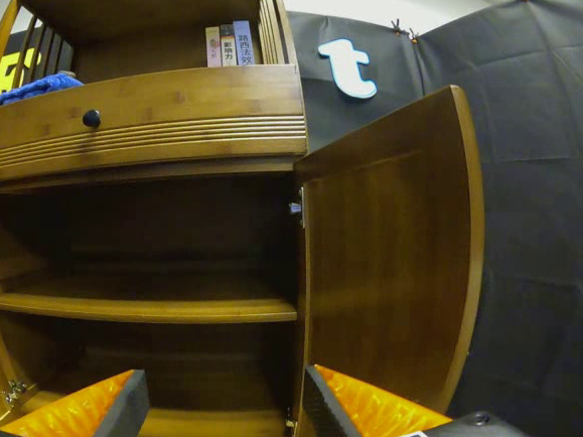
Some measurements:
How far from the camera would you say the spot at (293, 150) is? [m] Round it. 0.41 meters
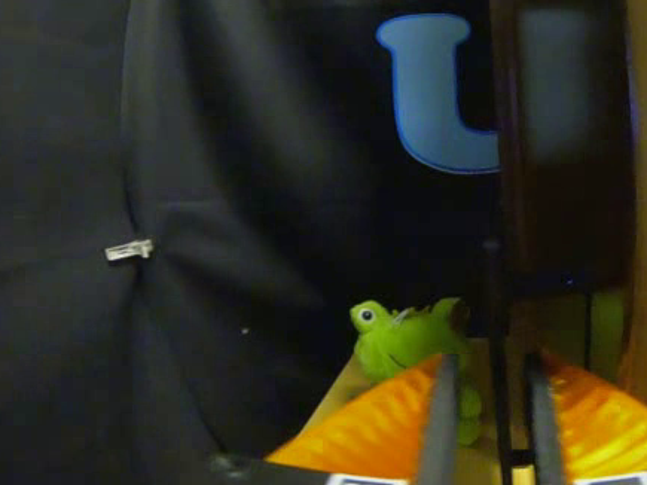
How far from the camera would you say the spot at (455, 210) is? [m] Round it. 0.80 meters
